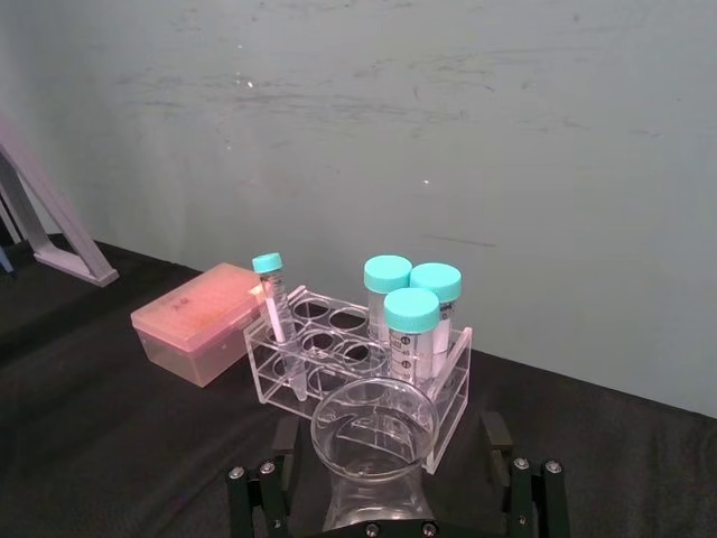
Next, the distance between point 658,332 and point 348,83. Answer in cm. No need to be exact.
56 cm
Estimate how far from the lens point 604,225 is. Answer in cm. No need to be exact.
57 cm
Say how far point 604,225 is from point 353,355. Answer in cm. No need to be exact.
39 cm
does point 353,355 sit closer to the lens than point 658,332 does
Yes
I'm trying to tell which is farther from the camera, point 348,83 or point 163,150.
Point 163,150
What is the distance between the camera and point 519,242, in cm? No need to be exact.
64 cm
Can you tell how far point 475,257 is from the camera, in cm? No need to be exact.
69 cm
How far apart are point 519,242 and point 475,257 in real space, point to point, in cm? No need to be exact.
7 cm
